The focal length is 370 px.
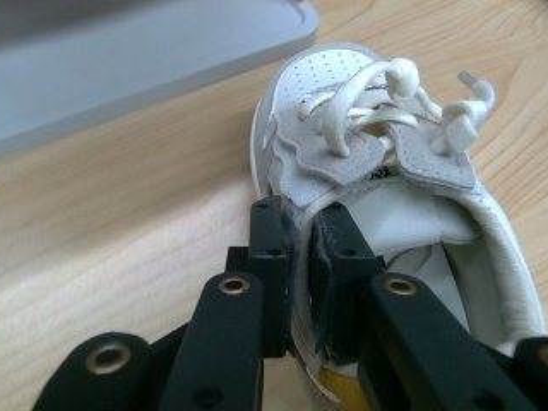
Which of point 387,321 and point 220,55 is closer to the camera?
point 387,321

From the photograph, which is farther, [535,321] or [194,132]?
[194,132]

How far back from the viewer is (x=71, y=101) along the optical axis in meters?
0.199

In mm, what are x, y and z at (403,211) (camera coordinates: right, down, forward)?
(37, 2, 108)

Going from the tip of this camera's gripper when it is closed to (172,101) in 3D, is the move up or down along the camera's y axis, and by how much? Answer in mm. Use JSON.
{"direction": "up", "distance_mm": 69}

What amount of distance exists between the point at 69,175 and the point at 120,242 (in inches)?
1.91

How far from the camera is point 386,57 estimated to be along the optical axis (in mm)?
254

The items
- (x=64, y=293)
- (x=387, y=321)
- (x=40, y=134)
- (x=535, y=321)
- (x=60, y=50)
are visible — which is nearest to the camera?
(x=387, y=321)

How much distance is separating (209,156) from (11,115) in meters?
0.107

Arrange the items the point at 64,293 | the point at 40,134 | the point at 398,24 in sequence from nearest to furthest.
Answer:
the point at 64,293, the point at 40,134, the point at 398,24

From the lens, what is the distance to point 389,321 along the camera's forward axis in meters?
0.065

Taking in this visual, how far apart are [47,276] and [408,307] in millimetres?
161

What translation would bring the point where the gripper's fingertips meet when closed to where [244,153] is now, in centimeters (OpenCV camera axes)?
(-2.2, -3.6, 9.2)

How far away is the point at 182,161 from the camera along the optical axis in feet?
0.653

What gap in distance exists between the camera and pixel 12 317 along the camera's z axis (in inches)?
6.09

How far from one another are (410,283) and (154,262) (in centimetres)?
12.9

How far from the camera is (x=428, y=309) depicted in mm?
67

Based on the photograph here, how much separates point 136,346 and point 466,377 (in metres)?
0.050

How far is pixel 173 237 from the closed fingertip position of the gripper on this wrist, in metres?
0.085

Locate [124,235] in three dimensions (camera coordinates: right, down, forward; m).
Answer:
(-0.073, 0.015, 0.177)

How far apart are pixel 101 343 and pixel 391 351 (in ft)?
0.159

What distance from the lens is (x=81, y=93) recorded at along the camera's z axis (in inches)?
7.95

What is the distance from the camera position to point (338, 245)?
0.273 ft

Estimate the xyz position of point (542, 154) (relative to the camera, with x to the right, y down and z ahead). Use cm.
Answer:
(16.1, -3.0, 22.9)

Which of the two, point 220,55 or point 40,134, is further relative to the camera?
point 220,55

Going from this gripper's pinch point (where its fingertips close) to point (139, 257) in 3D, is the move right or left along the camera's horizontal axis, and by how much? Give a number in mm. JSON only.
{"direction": "left", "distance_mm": 68}

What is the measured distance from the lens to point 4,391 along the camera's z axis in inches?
5.61
